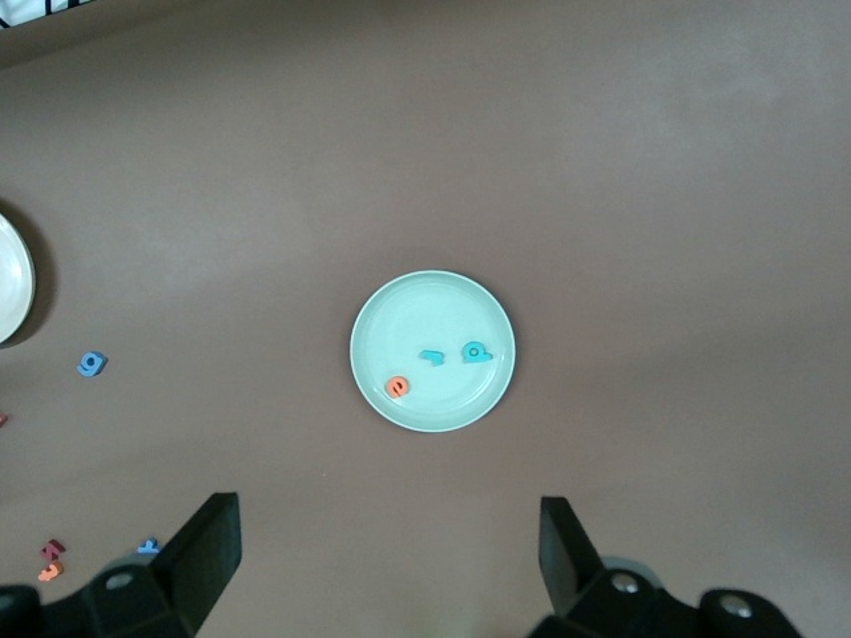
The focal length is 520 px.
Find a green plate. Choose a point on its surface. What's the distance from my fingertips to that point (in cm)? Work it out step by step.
Where the fingertips would meet: pixel (394, 508), depth ≈ 16.4 cm
Green plate: pixel (432, 328), depth ≈ 63.7 cm
Forward = object depth − fingertip depth = 63.7 − 16.4 = 47.3 cm
Right of the fingertips ≈ 1.6 cm
Down from the fingertips ≈ -5.0 cm
Straight-line distance = √(forward² + right² + down²) = √(47.3² + 1.6² + (-5.0)²) = 47.6 cm
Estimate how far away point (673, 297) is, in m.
0.624
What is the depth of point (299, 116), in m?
0.607
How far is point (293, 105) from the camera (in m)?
0.605
